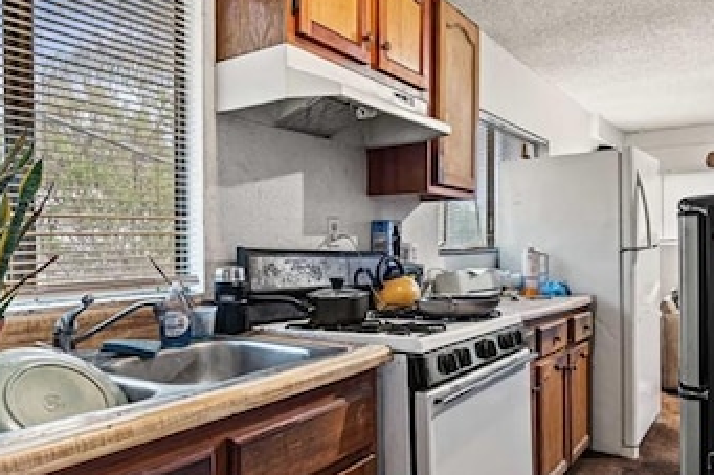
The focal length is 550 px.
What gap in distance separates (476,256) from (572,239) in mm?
578

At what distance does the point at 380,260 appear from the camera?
235 cm

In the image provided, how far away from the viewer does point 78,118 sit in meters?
1.57

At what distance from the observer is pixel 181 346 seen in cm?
149

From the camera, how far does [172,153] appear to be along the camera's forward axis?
5.88 feet

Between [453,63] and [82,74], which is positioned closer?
[82,74]

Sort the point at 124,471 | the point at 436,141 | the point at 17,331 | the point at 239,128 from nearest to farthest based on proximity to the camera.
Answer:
the point at 124,471
the point at 17,331
the point at 239,128
the point at 436,141

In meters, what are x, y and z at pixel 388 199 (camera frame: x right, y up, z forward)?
(0.16, 0.18, 2.62)

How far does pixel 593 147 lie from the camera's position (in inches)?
221

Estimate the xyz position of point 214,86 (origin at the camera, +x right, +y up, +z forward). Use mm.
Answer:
(-453, 488, 1833)

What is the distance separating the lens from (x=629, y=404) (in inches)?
115

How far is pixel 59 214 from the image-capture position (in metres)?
1.51

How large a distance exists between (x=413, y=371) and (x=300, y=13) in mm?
1106

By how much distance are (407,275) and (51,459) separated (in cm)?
172

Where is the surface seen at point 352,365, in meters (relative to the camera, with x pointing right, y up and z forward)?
(0.00, -0.30, 1.27)

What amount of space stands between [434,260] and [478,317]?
3.88 ft

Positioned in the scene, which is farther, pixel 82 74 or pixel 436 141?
pixel 436 141

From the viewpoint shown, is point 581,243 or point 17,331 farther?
point 581,243

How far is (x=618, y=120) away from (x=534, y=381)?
4754 mm

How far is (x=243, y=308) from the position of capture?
1.70 m

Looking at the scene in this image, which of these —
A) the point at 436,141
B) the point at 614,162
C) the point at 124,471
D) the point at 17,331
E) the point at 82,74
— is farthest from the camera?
the point at 614,162

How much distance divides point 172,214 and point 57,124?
400mm

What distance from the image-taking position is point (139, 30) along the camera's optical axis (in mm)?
1720
